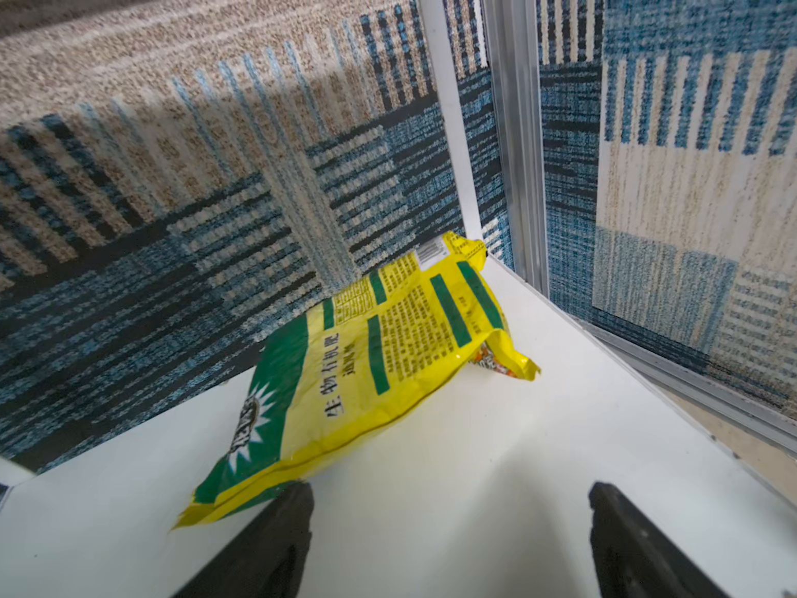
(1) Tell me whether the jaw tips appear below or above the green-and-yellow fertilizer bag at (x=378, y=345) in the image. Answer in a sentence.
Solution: The jaw tips appear below the green-and-yellow fertilizer bag at (x=378, y=345) in the image.
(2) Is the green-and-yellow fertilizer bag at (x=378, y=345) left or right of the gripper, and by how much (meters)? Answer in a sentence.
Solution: Taken left-right from the claw, the green-and-yellow fertilizer bag at (x=378, y=345) is located 0.032 m left.
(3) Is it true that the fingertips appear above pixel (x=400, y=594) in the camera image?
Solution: Yes.
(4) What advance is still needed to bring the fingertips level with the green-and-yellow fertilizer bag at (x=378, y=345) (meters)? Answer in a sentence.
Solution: The fingertips would draw level with the green-and-yellow fertilizer bag at (x=378, y=345) after a forward move of 0.065 m.
